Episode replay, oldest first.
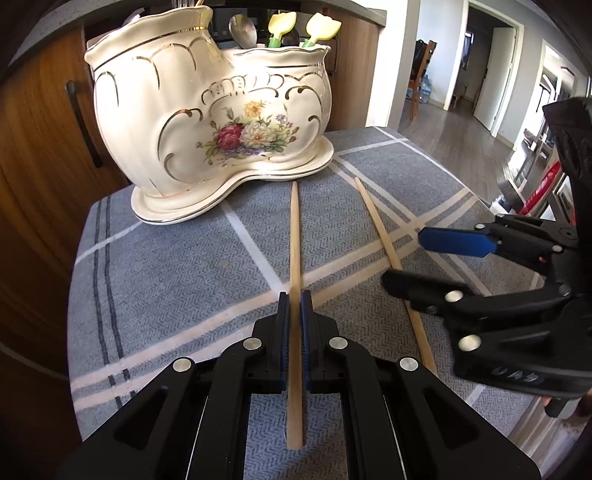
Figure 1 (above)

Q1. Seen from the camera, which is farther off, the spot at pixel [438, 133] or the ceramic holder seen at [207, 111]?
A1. The spot at pixel [438, 133] is further.

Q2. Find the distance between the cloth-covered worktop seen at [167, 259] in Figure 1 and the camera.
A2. Its depth is about 5.8 inches.

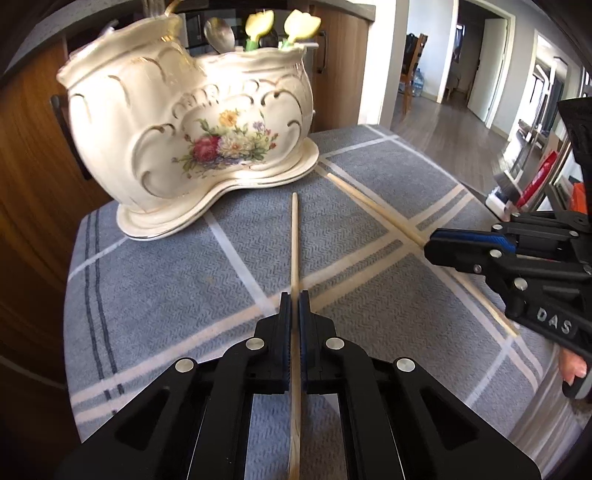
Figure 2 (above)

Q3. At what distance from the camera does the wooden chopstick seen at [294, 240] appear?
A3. The camera is 6.2 inches from the wooden chopstick seen at [294, 240].

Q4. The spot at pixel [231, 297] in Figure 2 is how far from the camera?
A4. Depth: 5.3 inches.

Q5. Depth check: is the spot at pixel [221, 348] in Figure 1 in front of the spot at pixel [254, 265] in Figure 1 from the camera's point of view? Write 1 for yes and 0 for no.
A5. 1

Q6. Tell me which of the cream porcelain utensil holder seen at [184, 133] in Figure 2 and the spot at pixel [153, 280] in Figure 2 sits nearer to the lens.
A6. The cream porcelain utensil holder seen at [184, 133] in Figure 2, it seems.

